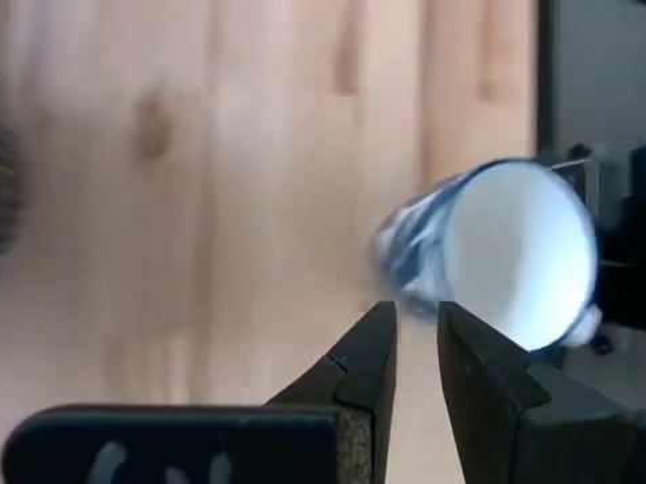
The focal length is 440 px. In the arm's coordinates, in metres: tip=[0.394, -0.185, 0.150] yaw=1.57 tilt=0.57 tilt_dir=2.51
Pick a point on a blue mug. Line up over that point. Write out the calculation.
Blue mug: at (485, 246)
Where the gripper would land: (306, 303)
Error right in the picture ≈ 0.056 m
Error up in the picture ≈ 0.026 m
Picture right, in the arm's axes = (cos(yaw), sin(yaw)) = (cos(1.57), sin(1.57)) = (0.001, 1.000)
Picture up, in the arm's axes = (-sin(yaw), cos(yaw)) = (-1.000, 0.001)
Move = error right × picture right + error up × picture up = 0.056 × (0.001, 1.000) + 0.026 × (-1.000, 0.001) = (-0.026, 0.056) m
New position = tip + move = (0.394, -0.185) + (-0.026, 0.056) = (0.368, -0.129) m
Length of the move = √((-0.026)² + 0.056²) = 0.062 m
Already lined up (within 0.02 m)? 0.062 ≥ 0.02, so no
